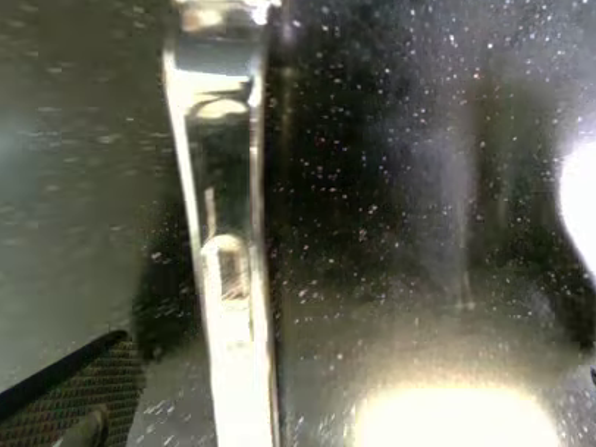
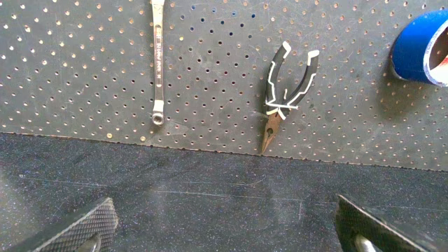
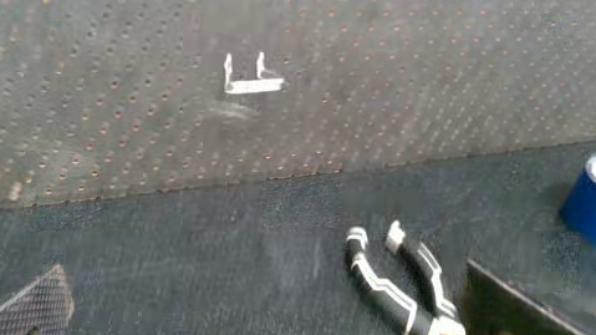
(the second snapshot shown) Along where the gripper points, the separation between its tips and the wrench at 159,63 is 23.9 cm.
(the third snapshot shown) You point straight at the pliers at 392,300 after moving 8.1 cm to the right and 13.4 cm down.
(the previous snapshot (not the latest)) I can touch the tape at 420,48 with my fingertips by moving 23.3 cm to the right, 3.6 cm up and 23.7 cm forward.
